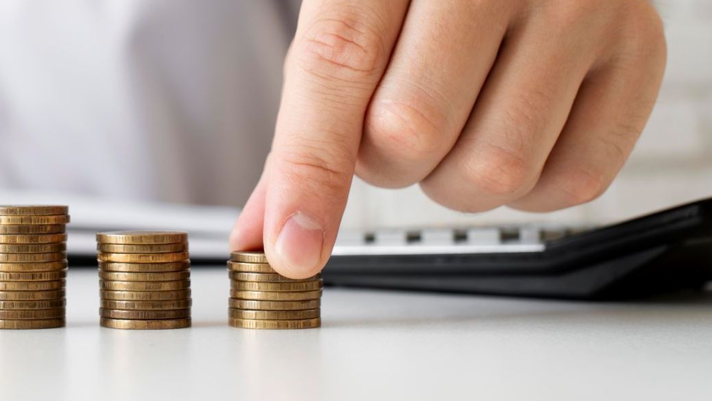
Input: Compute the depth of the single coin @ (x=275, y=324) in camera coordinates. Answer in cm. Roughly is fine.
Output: 38 centimetres.
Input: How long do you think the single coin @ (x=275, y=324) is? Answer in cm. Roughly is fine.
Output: 2 centimetres.
